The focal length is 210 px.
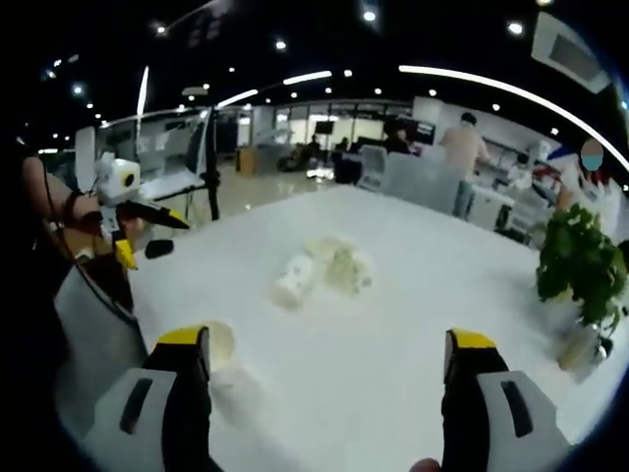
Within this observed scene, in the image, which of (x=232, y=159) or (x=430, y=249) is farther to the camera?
(x=232, y=159)

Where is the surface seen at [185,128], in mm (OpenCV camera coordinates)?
(-3809, -3048, 4181)

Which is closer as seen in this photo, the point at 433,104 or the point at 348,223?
the point at 348,223

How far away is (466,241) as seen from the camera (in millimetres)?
684

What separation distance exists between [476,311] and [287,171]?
5.501 meters

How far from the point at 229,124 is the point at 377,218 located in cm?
596.4

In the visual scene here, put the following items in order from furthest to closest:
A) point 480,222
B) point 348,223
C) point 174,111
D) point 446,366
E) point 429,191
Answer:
point 174,111 → point 480,222 → point 429,191 → point 348,223 → point 446,366

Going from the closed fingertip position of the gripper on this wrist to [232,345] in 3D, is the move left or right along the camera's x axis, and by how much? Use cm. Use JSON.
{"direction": "left", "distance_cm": 10.4}

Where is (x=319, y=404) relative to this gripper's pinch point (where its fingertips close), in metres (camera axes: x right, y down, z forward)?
(-0.017, 0.155, 0.077)

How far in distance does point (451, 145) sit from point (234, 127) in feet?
18.113

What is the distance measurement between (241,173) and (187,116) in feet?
8.106

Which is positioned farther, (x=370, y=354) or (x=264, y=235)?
(x=264, y=235)

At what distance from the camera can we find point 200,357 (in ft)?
0.233

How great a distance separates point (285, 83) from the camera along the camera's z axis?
3923mm

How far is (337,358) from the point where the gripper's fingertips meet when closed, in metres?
0.190

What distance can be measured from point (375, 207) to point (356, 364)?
29.99 inches

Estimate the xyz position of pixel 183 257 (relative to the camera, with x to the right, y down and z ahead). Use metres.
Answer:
(-0.379, 0.047, 0.469)

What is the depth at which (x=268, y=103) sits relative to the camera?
4986mm

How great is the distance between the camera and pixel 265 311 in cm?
34.9

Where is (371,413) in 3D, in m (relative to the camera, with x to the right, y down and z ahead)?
(0.059, 0.221, 0.192)

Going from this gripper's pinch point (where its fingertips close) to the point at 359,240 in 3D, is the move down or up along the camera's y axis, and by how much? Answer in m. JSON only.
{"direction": "up", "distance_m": 0.053}

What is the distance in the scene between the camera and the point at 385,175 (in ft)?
3.862

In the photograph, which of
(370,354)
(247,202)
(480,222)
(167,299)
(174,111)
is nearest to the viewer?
(370,354)

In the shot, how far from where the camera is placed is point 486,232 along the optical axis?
80.4cm

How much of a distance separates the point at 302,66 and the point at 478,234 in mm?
4744

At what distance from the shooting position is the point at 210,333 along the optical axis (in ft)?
0.613

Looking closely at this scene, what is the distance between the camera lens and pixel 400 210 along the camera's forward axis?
36.28 inches
